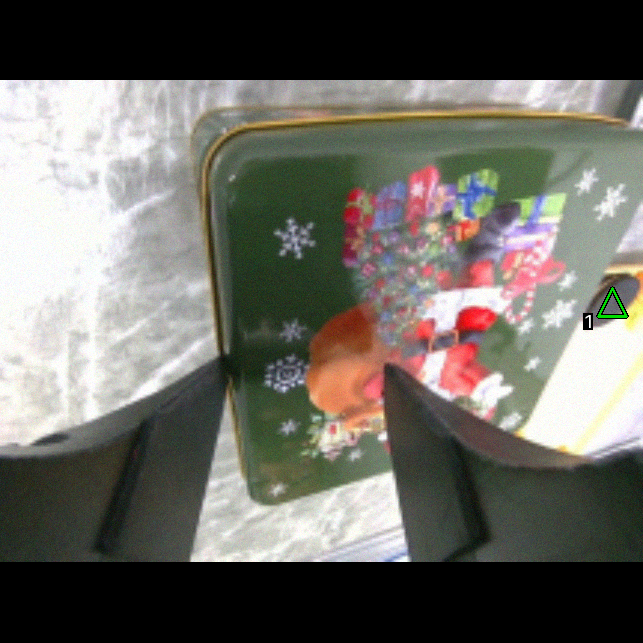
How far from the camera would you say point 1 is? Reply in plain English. The distance between the lens and point 1 is 29.6 cm.
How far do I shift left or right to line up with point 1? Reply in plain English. The left/right gap between the gripper fingers and point 1 measures 22.7 cm to the right.
